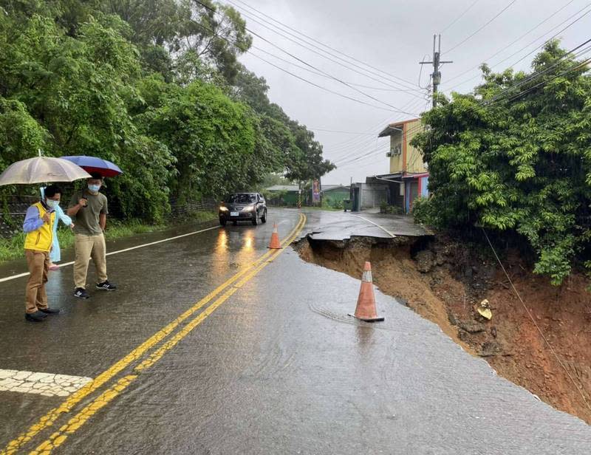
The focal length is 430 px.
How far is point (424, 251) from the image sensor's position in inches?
621

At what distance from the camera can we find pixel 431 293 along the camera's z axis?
1396cm

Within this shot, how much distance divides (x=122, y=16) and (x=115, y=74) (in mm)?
20056

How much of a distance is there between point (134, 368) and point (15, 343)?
5.36 ft

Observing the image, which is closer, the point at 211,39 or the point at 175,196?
the point at 175,196

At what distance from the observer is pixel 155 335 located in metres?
4.98

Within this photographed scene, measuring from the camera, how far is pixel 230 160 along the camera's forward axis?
889 inches

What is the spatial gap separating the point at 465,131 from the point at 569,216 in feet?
15.3

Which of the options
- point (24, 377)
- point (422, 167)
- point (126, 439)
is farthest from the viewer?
point (422, 167)

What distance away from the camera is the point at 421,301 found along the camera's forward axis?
1197 centimetres

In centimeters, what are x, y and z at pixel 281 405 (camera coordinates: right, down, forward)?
(-11, 141, 345)

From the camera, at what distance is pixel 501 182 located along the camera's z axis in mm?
13328

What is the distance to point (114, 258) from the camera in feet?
34.0

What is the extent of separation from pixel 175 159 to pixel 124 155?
2310mm

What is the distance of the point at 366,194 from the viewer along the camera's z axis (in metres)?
44.9

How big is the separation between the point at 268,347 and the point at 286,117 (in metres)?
50.3

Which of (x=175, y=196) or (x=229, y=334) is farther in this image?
(x=175, y=196)

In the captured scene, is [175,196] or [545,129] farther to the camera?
[175,196]

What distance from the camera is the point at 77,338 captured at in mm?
4832

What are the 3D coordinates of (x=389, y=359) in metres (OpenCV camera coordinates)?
(0.98, 1.37, 4.53)

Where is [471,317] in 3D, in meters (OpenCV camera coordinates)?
(5.48, 2.79, 13.50)

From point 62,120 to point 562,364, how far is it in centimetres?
1633

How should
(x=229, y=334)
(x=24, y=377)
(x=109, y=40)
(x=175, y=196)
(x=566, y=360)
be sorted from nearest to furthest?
(x=24, y=377) → (x=229, y=334) → (x=566, y=360) → (x=109, y=40) → (x=175, y=196)
